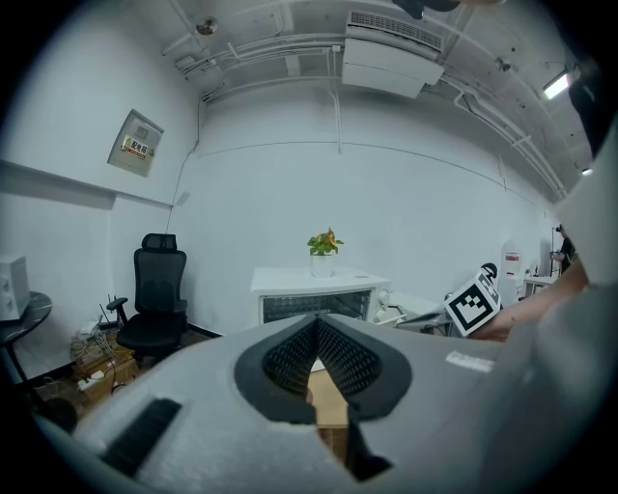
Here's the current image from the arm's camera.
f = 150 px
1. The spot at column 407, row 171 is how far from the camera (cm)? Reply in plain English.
Looks like 117.4 cm.
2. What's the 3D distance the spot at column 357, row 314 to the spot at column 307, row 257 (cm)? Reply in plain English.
About 81.2 cm apart.
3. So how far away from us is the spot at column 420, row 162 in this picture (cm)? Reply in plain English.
That's 116.2 cm.
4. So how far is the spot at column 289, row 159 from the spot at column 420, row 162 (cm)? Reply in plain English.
I'd say 131.8 cm.
